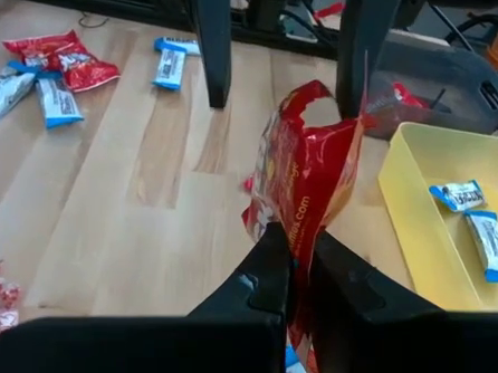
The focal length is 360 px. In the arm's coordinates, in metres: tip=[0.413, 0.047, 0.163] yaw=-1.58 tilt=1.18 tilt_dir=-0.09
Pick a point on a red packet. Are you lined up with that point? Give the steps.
Red packet: at (296, 210)
Spot straight below the gripper: (301, 243)
Error right in the picture ≈ -0.008 m
Error up in the picture ≈ -0.006 m (measured parallel to the ground, though from here the point appears above the landing spot)
Picture right, in the arm's axes = (cos(yaw), sin(yaw)) = (cos(-1.58), sin(-1.58)) = (-0.009, -1.000)
Picture up, in the arm's axes = (-sin(yaw), cos(yaw)) = (1.000, -0.009)
Move = error right · picture right + error up · picture up = -0.008 · (-0.009, -1.000) + (-0.006) · (1.000, -0.009) = (-0.006, 0.008) m
Target = tip + move = (0.413, 0.047) + (-0.006, 0.008) = (0.407, 0.055) m
Length of the move = √((-0.006)² + 0.008²) = 0.010 m
Lined up (within 0.02 m)? 0.010 < 0.02, so yes
